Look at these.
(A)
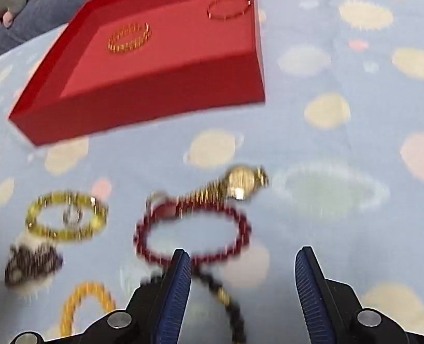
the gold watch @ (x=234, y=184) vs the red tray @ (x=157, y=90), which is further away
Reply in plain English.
The red tray sits farther back.
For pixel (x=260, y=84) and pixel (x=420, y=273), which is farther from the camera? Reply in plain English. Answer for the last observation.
Pixel (x=260, y=84) is the farther one.
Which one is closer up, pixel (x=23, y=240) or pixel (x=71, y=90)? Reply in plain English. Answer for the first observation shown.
I'd say pixel (x=23, y=240).
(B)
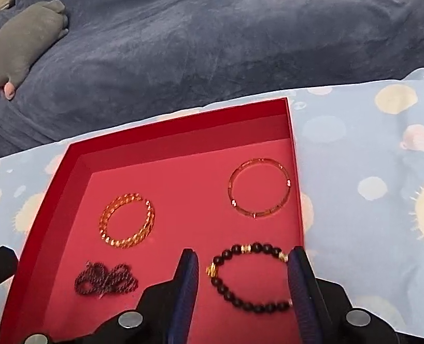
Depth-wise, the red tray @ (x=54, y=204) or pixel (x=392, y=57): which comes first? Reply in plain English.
The red tray @ (x=54, y=204) sits closer.
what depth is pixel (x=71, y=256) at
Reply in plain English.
11.5 inches, roughly.
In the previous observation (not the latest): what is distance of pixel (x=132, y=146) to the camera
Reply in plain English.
Maybe 10.2 inches.
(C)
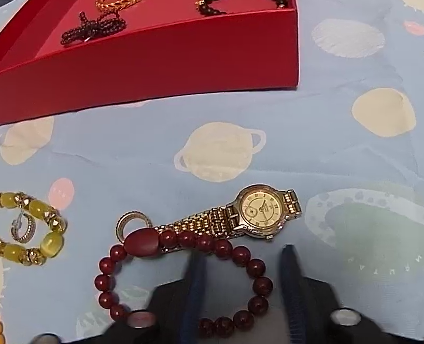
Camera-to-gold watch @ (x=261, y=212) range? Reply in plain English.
Roughly 5.1 inches from the viewpoint.
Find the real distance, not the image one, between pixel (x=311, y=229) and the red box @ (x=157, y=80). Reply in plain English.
My estimate is 4.5 inches.
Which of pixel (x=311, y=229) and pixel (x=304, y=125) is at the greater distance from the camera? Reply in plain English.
pixel (x=304, y=125)
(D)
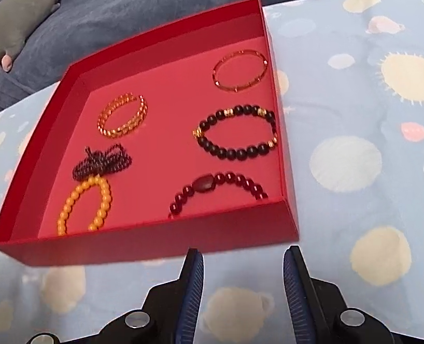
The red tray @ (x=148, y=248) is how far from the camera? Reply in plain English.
The camera is 7.6 inches from the red tray @ (x=148, y=248).
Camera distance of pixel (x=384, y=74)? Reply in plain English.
Around 9.0 inches.
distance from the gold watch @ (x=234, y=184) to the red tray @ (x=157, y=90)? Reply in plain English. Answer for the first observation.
3.8 inches
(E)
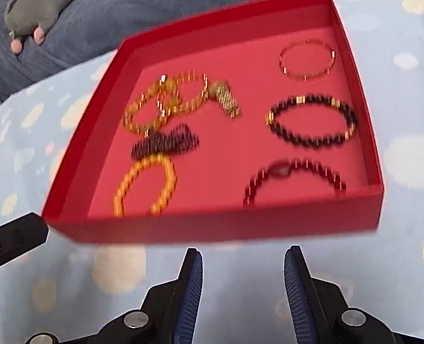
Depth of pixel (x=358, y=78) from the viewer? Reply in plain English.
About 7.3 inches from the camera.
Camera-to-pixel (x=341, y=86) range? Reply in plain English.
Roughly 9.9 inches.
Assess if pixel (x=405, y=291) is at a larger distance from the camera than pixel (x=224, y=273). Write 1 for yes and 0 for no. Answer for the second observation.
0
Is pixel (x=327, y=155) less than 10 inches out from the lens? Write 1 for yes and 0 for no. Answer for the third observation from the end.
1
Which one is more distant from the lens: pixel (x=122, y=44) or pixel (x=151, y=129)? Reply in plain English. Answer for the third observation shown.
I'd go with pixel (x=151, y=129).
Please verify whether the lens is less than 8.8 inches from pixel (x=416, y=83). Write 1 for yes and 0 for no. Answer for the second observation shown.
0
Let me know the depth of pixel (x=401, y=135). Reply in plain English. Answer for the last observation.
Roughly 8.0 inches.
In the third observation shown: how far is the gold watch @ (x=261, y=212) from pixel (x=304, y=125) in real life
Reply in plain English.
About 2.1 inches, straight-line.
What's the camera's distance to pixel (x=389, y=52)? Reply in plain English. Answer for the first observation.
Roughly 9.5 inches from the viewpoint.
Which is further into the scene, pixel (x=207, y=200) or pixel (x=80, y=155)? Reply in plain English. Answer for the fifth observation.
I think pixel (x=80, y=155).
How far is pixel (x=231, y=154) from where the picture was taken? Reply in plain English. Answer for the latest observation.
That's 10.0 inches.
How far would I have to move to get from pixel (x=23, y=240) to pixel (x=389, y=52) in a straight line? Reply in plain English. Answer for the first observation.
It's about 14.2 inches.
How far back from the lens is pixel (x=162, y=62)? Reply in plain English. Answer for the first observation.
Depth: 12.6 inches.
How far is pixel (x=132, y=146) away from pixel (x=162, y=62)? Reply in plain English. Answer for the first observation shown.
Roughly 4.4 inches in a straight line.
